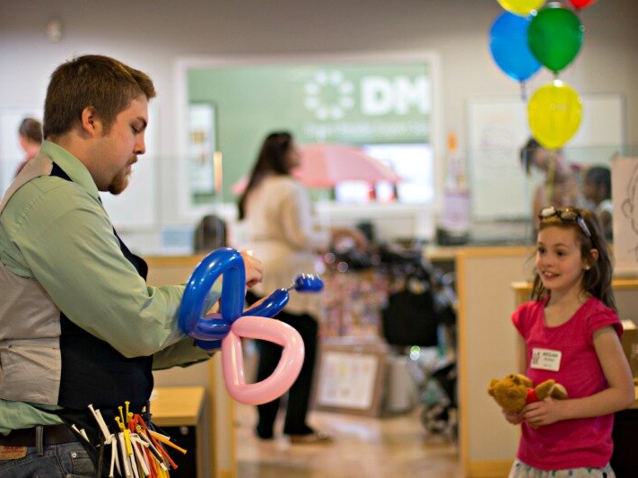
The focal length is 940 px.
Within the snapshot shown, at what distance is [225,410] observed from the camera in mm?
4082

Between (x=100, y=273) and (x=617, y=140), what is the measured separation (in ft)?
22.5

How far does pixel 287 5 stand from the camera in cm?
773

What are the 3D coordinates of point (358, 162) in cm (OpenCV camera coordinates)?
(28, -54, 661)

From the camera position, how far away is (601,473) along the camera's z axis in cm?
241

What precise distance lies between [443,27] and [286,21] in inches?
50.9

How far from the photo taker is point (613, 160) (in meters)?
3.26

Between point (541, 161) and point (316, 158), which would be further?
point (316, 158)

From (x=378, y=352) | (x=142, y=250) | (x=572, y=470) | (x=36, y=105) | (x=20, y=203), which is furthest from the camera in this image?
(x=36, y=105)

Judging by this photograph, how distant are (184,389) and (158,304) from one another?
194 cm

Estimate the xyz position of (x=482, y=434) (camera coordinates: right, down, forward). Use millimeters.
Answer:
(736, 881, 4249)

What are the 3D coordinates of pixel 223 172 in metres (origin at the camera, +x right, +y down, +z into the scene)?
(-0.81, -0.57, 8.05)

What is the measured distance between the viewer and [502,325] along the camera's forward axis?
4226mm

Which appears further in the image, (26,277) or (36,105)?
(36,105)

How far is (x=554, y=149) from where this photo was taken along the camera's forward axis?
13.6 ft

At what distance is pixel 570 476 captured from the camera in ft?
7.85

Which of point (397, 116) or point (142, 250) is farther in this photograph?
point (397, 116)

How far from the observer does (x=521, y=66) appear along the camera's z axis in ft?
15.0

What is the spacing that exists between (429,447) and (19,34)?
4924 millimetres

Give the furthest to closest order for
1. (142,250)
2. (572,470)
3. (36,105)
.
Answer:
1. (36,105)
2. (142,250)
3. (572,470)

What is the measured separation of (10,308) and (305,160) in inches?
200

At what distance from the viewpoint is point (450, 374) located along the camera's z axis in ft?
16.4

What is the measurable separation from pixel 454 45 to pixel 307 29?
1.22 m
